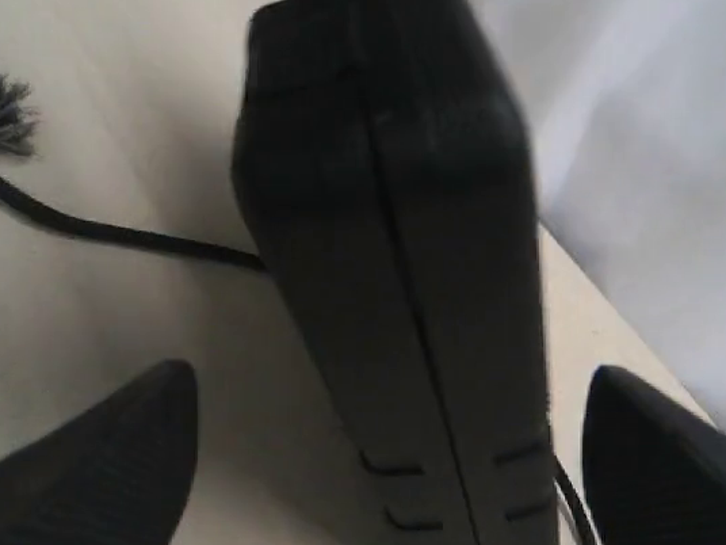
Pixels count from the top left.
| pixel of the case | 392,267 |
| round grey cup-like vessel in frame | No |
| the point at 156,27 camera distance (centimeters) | 44.3 |
